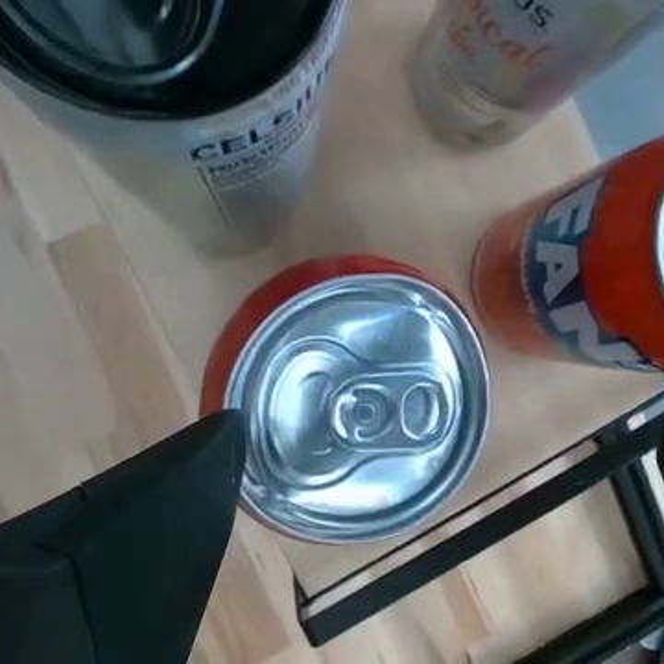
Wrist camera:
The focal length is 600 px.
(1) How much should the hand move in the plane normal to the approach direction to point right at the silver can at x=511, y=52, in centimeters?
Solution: 1.9 centimeters to the right, 7.1 centimeters up.
